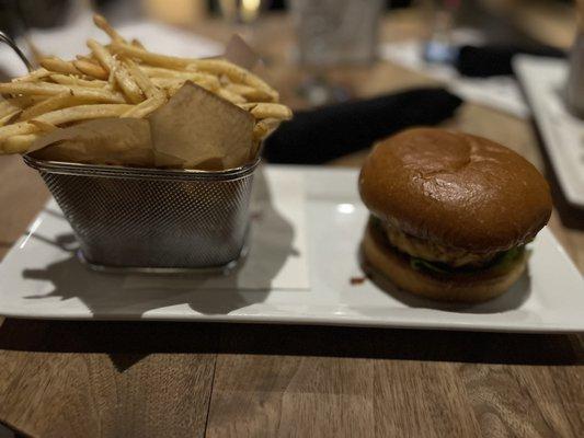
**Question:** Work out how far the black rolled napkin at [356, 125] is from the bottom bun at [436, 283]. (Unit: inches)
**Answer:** 7.2

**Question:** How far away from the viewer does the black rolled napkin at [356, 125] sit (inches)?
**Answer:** 20.1

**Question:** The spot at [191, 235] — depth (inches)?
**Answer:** 14.5

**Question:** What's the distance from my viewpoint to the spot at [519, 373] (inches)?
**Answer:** 13.2

